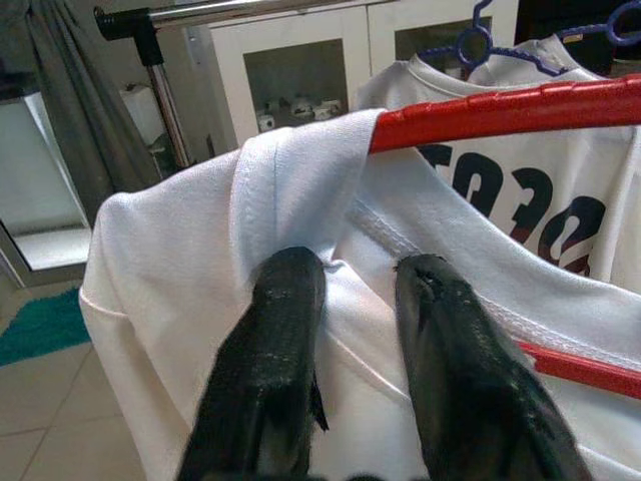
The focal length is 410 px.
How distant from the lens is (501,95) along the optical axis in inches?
3.41

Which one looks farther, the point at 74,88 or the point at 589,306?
the point at 74,88

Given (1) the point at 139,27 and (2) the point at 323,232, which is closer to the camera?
(2) the point at 323,232

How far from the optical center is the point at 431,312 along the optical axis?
7.3cm

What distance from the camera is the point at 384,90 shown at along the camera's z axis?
51.4cm

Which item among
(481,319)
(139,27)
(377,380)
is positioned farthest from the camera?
(139,27)

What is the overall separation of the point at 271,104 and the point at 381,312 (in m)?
0.957

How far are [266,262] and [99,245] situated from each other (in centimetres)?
6.0

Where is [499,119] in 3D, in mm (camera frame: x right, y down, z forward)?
(37, -26, 85)

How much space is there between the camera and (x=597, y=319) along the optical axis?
98mm

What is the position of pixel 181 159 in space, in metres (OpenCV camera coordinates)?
(-0.181, -0.101, 0.506)

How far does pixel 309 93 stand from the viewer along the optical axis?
97.4 centimetres

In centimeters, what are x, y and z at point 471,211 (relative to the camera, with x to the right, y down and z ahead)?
(3.8, -0.7, 10.5)

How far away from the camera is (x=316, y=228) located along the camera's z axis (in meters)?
0.101

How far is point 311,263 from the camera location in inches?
3.54

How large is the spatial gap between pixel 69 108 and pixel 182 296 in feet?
3.915

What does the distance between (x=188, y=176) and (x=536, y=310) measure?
9.5cm

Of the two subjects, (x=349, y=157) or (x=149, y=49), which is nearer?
(x=349, y=157)

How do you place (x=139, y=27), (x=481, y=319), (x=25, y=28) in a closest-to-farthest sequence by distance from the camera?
(x=481, y=319) → (x=139, y=27) → (x=25, y=28)

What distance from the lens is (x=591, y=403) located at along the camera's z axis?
9.8cm

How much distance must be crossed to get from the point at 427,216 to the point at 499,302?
28mm

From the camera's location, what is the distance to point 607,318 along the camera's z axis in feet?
0.323

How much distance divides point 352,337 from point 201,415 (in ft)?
0.152
